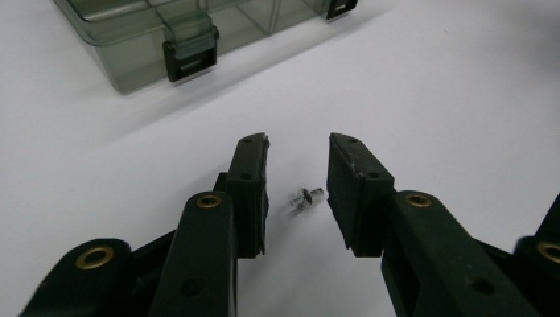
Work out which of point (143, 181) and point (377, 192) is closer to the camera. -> Point (377, 192).
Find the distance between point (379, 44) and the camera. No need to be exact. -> About 20 cm.
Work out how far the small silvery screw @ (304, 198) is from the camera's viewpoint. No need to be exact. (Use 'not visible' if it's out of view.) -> About 13 cm.
